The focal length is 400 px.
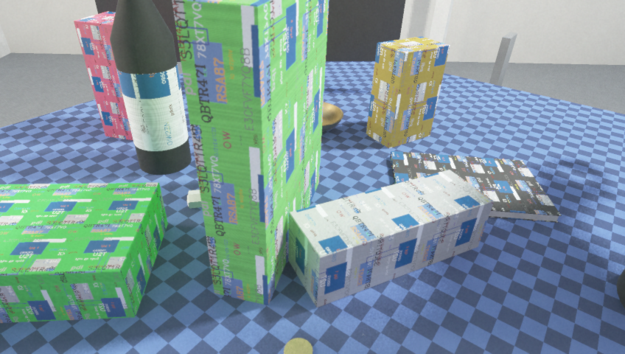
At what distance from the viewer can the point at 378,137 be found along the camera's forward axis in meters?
0.686

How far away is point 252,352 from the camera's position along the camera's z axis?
1.140ft

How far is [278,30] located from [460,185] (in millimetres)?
285

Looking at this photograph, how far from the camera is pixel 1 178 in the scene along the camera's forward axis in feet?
1.821

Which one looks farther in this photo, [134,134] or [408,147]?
[408,147]

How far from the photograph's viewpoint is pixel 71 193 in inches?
16.89

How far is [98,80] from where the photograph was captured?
613mm

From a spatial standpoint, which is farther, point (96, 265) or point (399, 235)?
point (399, 235)

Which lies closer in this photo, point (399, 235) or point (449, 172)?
point (399, 235)

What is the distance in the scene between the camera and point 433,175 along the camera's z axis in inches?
18.63

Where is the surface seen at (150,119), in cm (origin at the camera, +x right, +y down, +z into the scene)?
(-21.7, -7.6, 53.0)

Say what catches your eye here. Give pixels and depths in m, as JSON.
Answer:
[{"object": "box", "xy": [384, 234], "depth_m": 0.381}, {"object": "plug", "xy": [194, 199], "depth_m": 0.513}]

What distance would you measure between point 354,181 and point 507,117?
41.7 cm

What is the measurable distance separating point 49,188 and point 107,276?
0.164m

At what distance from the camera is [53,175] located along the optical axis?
0.566 m

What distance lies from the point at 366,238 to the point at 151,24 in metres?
0.363

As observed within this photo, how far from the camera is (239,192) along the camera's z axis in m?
0.321

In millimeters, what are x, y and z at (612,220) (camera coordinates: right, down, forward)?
(400, 57, 527)
